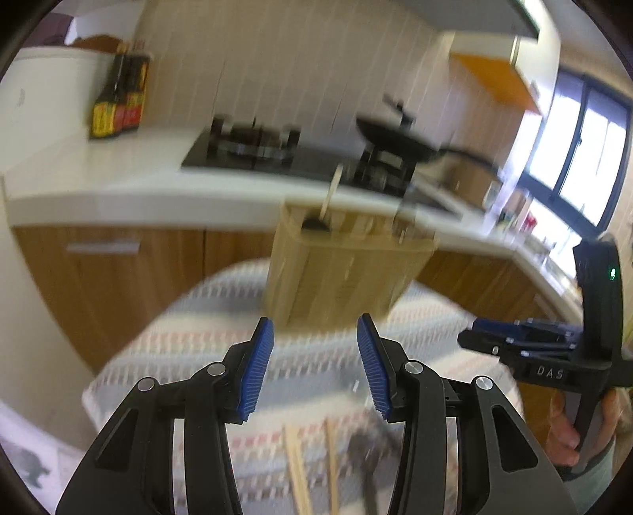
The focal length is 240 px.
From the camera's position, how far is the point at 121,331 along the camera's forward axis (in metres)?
0.37

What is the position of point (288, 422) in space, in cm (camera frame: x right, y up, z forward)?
(-2.8, -15.8, 20.2)

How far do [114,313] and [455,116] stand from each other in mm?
1516

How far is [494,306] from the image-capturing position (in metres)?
0.84

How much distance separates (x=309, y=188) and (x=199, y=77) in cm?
63.3

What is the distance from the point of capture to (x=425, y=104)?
862 millimetres

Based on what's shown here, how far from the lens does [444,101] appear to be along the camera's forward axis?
2.841 ft

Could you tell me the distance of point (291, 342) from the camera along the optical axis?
11.07 inches

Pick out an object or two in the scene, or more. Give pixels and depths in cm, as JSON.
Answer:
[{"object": "dark utensil", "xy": [366, 448], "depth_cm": 19.3}, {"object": "wooden utensil holder", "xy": [340, 266], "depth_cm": 23.2}, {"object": "white kitchen counter", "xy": [119, 186], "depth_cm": 22.9}, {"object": "black gas hob", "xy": [253, 151], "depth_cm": 47.5}, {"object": "striped cloth-covered table", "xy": [198, 337], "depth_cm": 24.5}, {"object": "black pan", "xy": [396, 139], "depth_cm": 57.1}]

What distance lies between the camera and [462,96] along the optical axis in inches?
33.91

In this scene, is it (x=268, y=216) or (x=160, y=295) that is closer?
(x=268, y=216)

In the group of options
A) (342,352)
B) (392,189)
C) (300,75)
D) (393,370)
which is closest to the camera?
(393,370)

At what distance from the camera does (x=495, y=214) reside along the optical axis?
1.08m

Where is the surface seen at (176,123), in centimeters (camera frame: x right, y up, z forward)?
(-47.4, 47.3, 62.7)

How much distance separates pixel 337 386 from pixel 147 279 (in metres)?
0.34

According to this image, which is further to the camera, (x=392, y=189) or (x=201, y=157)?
(x=392, y=189)

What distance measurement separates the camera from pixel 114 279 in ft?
1.01

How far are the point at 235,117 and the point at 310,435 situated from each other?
0.88 meters
